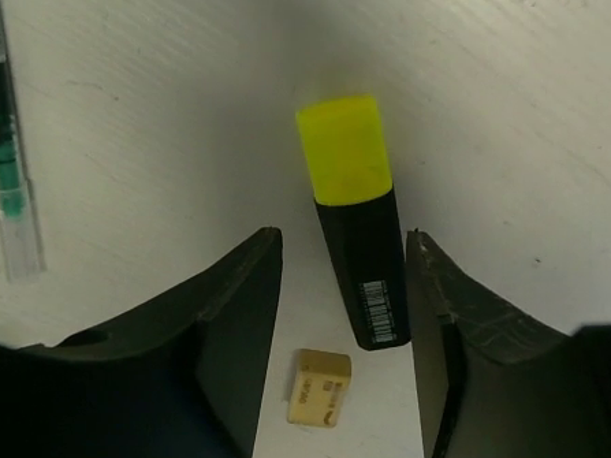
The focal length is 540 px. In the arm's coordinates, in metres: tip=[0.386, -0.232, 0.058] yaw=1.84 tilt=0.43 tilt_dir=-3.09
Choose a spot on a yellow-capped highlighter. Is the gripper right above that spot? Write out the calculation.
Yellow-capped highlighter: pixel (341, 130)
Where the gripper would land: (335, 189)
Offset right in the picture ≈ 0.002 m
Offset up in the picture ≈ 0.019 m
Picture right, in the arm's axes = (cos(yaw), sin(yaw)) = (cos(1.84), sin(1.84)) = (-0.266, 0.964)
Picture up, in the arm's axes = (-sin(yaw), cos(yaw)) = (-0.964, -0.266)
Move = offset right × picture right + offset up × picture up = 0.002 × (-0.266, 0.964) + 0.019 × (-0.964, -0.266) = (-0.019, -0.003) m
Target = tip + move = (0.386, -0.232) + (-0.019, -0.003) = (0.367, -0.235) m
Distance to move = √((-0.019)² + (-0.003)²) = 0.019 m
Lined up (within 0.02 m)? 0.019 < 0.02, so yes
